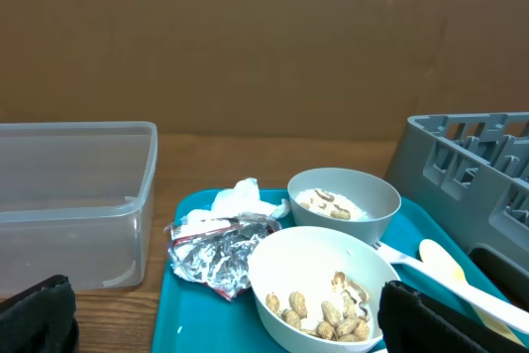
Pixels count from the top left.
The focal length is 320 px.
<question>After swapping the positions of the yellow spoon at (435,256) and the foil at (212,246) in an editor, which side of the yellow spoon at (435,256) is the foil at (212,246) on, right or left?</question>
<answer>Right</answer>
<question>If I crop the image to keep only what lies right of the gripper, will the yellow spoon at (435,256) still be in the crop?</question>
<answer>Yes</answer>
